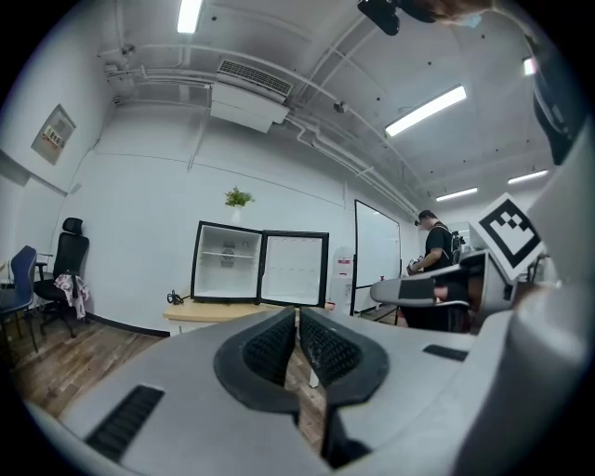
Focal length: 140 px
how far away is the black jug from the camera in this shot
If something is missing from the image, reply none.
none
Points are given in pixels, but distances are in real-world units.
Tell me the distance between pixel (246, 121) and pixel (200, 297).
Approximately 2.25 m
